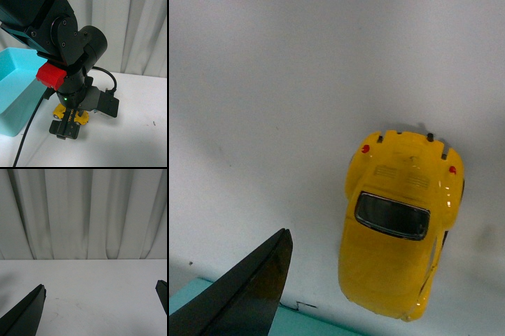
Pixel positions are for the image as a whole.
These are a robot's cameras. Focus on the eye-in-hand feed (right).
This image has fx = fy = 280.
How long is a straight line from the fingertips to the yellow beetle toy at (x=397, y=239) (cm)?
Approximately 0.7 centimeters.

